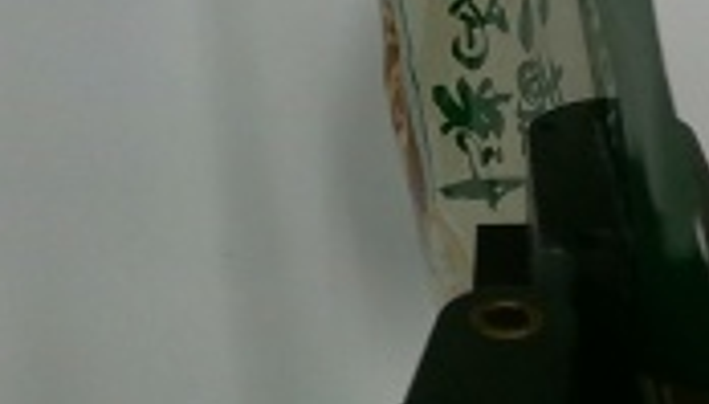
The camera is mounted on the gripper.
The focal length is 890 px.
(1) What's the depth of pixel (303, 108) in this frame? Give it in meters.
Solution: 0.266 meters, roughly.
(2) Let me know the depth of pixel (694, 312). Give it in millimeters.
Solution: It's about 73 millimeters away.
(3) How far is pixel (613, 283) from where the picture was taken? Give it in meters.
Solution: Maybe 0.081 meters.
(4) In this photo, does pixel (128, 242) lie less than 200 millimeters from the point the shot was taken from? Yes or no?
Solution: no
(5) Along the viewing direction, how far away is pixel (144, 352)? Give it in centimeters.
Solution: 26.2 centimeters, roughly.
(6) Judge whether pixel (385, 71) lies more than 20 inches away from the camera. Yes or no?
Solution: no
